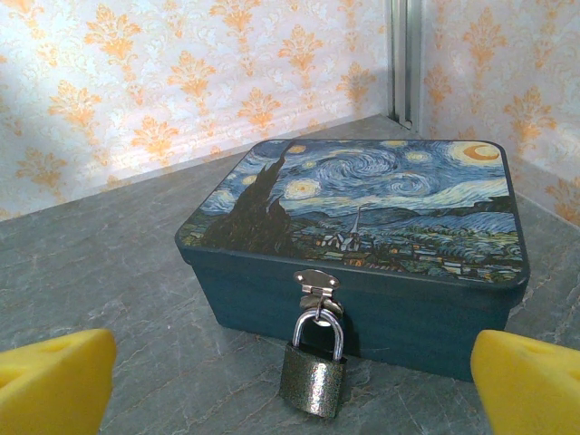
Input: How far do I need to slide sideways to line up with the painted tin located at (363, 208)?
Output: Right: 37 millimeters.
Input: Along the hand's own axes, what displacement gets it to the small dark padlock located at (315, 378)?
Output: Right: 10 millimeters, then down: 73 millimeters, then forward: 50 millimeters.
